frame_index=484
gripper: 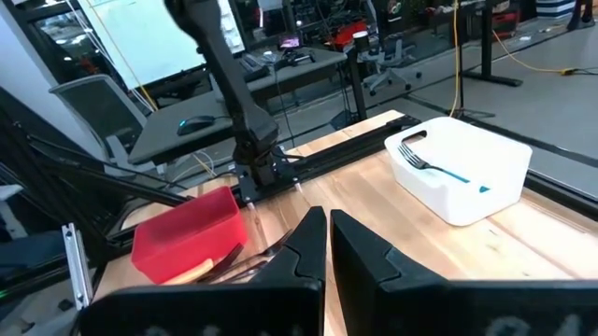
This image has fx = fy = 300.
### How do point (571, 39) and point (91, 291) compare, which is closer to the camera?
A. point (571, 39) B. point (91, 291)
B

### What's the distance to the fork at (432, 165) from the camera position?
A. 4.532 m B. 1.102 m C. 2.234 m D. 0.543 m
D

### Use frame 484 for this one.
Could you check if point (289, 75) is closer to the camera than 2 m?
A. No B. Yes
B

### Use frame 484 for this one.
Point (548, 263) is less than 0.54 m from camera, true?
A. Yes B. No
A

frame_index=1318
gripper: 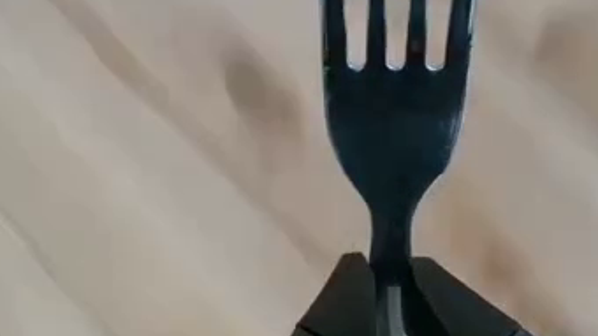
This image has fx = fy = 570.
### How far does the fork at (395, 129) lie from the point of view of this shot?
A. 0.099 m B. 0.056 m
A

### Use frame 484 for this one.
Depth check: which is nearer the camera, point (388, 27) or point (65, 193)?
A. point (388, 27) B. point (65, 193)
B

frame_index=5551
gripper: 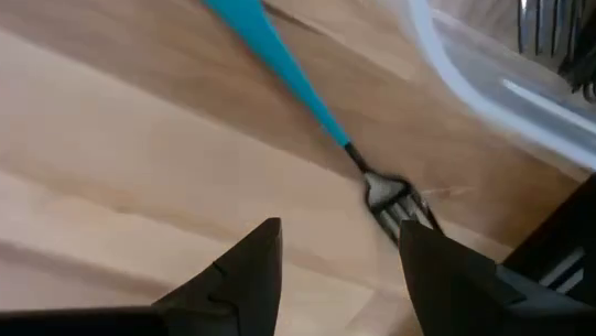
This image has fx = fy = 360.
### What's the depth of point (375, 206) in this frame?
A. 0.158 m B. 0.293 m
A

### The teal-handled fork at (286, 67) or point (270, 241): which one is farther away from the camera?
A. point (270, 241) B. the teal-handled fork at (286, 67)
B

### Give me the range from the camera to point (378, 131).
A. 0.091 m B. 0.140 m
B

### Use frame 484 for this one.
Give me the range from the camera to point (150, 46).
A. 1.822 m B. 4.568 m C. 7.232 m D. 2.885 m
D

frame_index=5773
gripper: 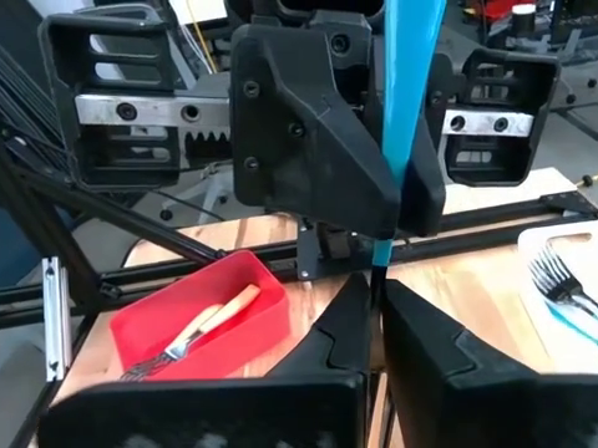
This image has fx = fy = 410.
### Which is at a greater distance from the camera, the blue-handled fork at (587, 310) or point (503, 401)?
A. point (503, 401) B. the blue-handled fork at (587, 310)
B

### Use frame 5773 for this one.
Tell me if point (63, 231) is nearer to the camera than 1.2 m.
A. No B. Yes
B

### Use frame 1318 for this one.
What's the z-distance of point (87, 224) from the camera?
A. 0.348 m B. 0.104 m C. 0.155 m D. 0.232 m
D

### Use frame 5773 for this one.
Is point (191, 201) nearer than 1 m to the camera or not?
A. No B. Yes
A

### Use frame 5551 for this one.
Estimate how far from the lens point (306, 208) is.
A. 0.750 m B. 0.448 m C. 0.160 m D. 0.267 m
C

